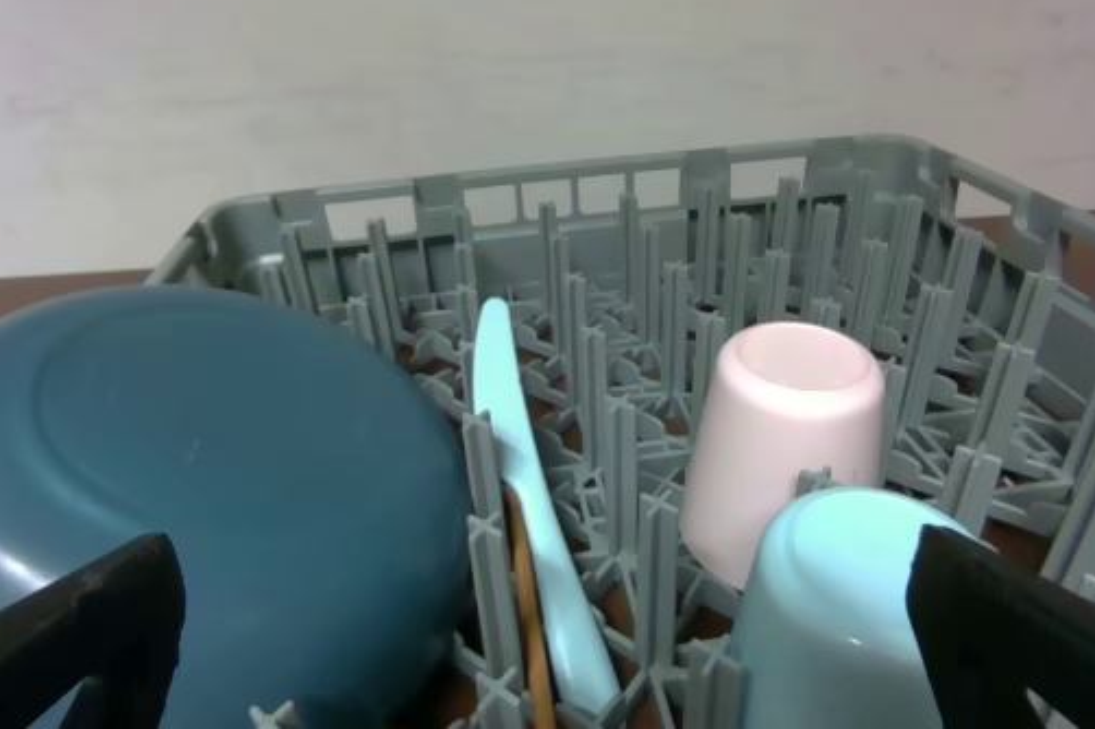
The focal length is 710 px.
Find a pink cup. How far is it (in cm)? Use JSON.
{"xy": [790, 411], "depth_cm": 23.1}
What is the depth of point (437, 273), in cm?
51.1
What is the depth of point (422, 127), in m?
0.570
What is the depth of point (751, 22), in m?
0.541
